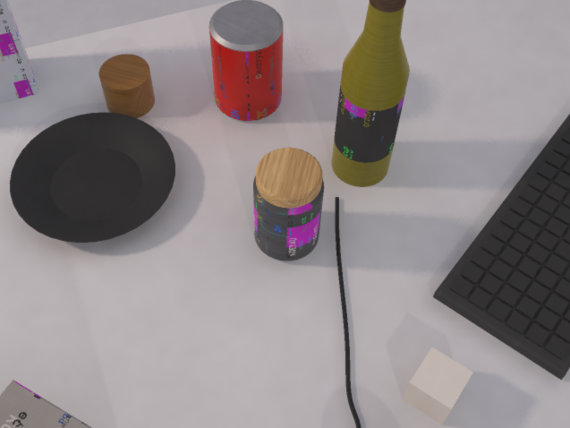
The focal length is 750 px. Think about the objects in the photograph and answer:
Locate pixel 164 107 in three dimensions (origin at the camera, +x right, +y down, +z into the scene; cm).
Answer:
(-13.3, -11.7, 82.2)

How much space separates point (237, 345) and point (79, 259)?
17.7cm

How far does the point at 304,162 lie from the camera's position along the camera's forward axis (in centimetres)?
65.2

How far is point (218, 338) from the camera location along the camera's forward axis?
0.67 meters

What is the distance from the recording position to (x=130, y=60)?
799 millimetres

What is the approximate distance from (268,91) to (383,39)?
7.45 inches

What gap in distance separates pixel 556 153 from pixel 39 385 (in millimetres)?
550

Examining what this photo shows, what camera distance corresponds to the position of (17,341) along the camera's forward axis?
662 mm

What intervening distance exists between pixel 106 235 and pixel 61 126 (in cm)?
14.8

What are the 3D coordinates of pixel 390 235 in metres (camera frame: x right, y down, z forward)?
(0.103, 0.021, 0.734)

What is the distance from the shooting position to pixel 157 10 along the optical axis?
73.81 inches

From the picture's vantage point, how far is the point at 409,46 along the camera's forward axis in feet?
2.90

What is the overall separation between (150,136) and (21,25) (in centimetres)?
123.4

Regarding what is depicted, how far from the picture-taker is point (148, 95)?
0.80 metres

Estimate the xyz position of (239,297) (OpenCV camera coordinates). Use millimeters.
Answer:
(-42, 77, 691)

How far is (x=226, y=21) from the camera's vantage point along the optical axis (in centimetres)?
74.2

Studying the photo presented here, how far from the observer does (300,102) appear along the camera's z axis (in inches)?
32.71

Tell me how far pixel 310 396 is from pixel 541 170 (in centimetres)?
33.4
